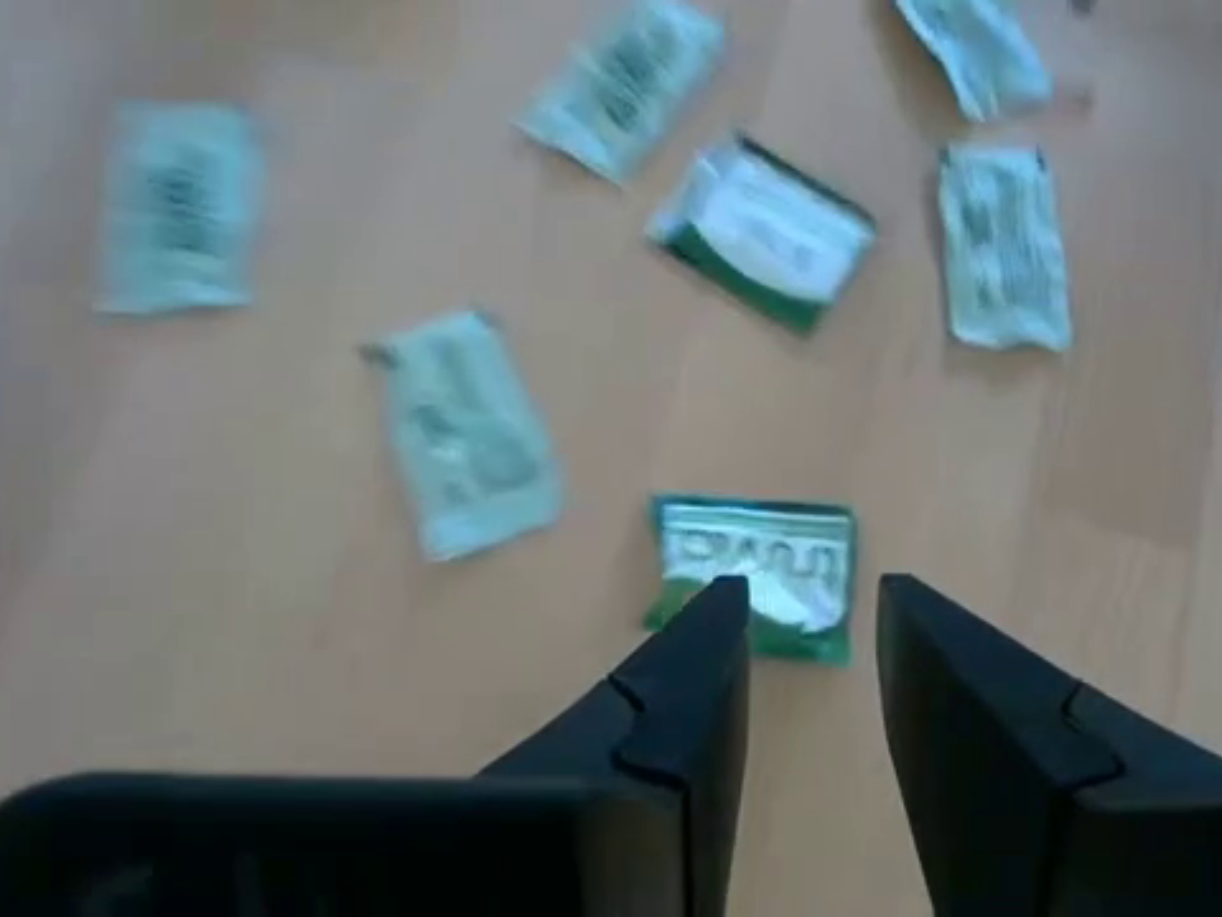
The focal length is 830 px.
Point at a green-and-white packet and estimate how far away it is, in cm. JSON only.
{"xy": [184, 166], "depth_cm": 22.4}
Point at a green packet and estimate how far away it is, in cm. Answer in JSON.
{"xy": [780, 543], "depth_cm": 20.5}
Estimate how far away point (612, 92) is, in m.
0.24
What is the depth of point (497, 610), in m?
0.20
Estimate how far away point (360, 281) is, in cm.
22.0
